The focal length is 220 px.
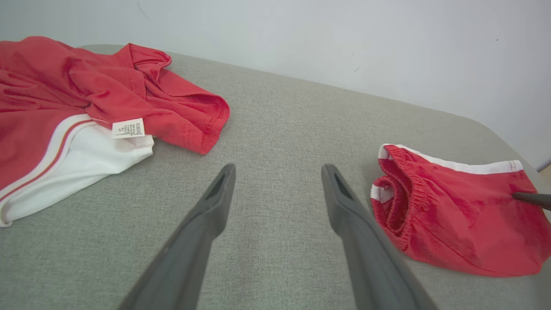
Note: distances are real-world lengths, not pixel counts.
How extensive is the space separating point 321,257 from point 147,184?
17.4 cm

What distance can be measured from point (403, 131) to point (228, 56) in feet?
1.48

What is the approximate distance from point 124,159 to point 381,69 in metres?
0.66

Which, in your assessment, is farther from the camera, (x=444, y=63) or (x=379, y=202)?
(x=444, y=63)

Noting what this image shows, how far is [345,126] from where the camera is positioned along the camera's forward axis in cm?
33.9

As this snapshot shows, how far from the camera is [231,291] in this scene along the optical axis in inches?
6.67

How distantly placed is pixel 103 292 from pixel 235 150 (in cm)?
16.3

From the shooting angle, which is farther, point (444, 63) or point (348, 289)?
point (444, 63)

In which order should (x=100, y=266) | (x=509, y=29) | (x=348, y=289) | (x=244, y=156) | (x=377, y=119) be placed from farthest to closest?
(x=509, y=29), (x=377, y=119), (x=244, y=156), (x=348, y=289), (x=100, y=266)

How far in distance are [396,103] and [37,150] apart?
23.04 inches

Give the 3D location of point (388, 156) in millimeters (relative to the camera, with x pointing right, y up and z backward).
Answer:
(125, -1, -243)

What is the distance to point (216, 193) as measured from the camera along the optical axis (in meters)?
0.09

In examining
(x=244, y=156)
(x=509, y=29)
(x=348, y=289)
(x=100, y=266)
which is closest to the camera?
(x=100, y=266)

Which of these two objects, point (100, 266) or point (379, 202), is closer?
point (100, 266)

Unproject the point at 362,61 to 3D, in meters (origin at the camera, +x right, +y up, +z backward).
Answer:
(0.242, 0.263, -0.597)

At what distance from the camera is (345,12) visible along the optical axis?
20.00 inches

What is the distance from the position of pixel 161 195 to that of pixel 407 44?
0.69 metres

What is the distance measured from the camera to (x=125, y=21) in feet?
1.60

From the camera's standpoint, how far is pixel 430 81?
65.7 cm

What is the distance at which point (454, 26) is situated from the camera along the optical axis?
0.55 m

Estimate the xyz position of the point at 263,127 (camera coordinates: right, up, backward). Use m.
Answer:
(-0.017, 0.036, -0.287)

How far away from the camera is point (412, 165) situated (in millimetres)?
230

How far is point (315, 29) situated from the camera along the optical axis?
0.53 m
